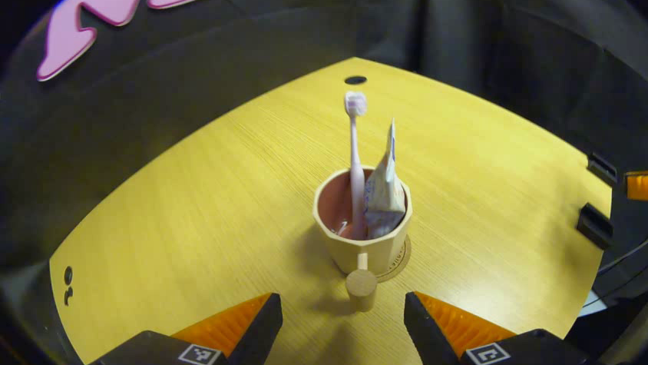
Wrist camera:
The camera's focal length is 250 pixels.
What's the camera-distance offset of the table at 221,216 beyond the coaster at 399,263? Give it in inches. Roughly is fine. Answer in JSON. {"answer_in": 3}
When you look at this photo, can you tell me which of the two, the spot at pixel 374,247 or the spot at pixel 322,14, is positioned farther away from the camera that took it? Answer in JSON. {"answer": "spot at pixel 322,14"}
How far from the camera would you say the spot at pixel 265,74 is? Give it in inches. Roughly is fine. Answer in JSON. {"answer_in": 19}
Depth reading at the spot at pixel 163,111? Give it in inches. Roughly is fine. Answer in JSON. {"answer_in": 15}
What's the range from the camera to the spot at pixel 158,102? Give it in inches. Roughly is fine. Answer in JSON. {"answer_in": 14}
